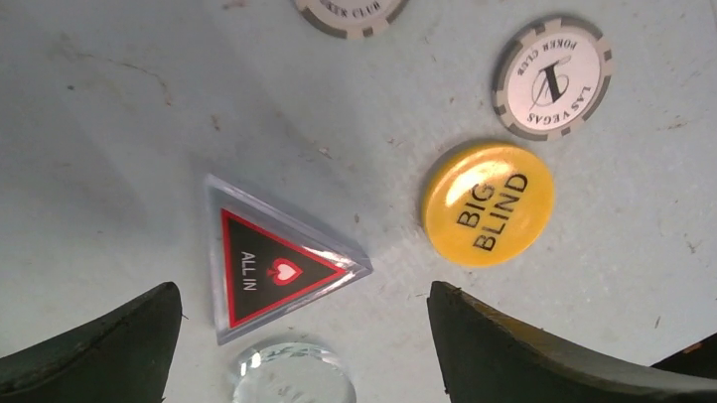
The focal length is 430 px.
the yellow BIG BLIND disc span across - 49 mm.
measured depth of the triangular marker near (280, 263) - 165 mm.
sensor-to-yellow BIG BLIND disc distance - 160 mm.
